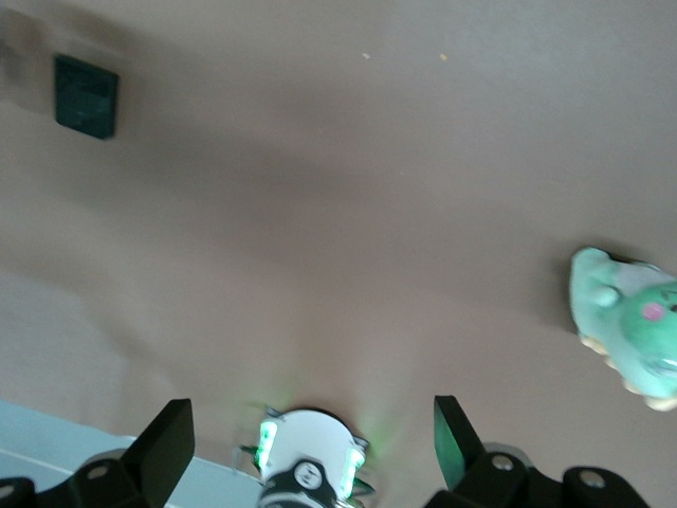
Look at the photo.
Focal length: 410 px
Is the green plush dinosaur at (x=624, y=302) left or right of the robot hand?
right
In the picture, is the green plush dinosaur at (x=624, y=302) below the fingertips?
no
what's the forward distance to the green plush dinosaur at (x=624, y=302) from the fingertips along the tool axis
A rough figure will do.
25 cm
